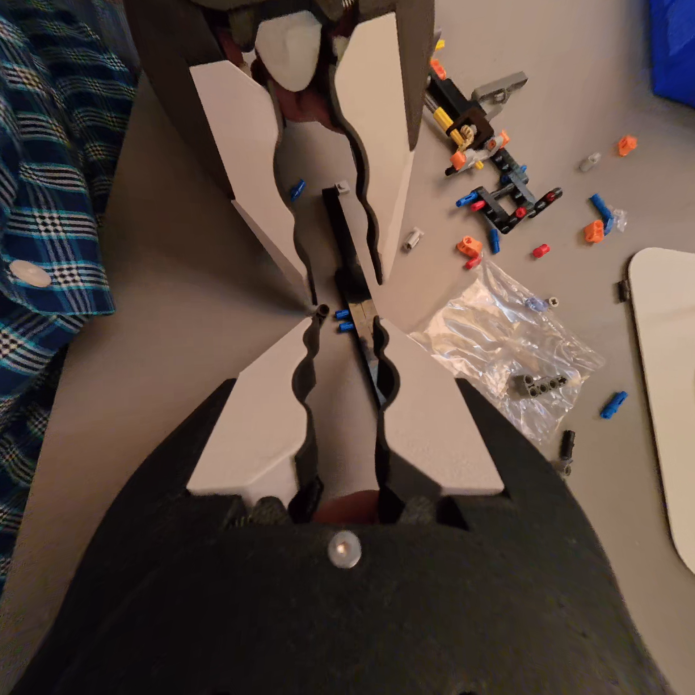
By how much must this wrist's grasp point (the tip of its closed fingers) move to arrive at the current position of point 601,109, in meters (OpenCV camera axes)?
(0.221, -0.193, 0.102)

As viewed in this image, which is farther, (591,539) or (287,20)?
(287,20)

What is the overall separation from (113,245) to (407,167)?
164mm

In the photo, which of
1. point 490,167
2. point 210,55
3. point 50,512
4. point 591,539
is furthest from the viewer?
point 490,167

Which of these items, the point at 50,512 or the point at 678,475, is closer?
the point at 50,512

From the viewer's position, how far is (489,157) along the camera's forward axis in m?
0.22

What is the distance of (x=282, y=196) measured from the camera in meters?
0.12

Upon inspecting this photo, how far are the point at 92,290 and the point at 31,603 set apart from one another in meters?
0.14

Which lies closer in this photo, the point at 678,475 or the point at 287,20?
the point at 287,20

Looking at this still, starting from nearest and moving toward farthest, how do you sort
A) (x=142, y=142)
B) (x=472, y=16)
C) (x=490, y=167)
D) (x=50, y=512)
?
1. (x=50, y=512)
2. (x=142, y=142)
3. (x=490, y=167)
4. (x=472, y=16)

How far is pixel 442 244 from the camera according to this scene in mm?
201

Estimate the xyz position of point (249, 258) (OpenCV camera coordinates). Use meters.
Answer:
(-0.059, -0.054, 0.176)

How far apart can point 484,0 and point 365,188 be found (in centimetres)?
29.7

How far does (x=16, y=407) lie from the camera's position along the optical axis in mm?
134

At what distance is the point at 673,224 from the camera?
23.9cm

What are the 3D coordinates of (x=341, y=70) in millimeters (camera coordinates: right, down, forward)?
(-2, -98, 103)

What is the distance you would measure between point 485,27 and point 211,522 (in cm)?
39.5

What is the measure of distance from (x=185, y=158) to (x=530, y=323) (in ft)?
0.81

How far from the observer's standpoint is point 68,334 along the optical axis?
0.12 m

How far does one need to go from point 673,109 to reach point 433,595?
0.45m

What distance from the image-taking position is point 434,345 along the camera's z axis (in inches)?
7.20

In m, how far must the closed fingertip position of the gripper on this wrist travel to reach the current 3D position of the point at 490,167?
0.18

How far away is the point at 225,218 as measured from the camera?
0.18m

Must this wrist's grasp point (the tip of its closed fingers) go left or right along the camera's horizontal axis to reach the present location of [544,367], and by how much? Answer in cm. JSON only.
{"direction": "right", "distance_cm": 12.9}

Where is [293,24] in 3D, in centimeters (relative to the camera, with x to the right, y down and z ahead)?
(-2.0, -11.9, 10.8)

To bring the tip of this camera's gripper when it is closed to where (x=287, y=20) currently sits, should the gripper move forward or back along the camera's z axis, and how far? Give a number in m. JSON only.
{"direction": "back", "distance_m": 0.046}

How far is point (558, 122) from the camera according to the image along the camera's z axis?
243 mm
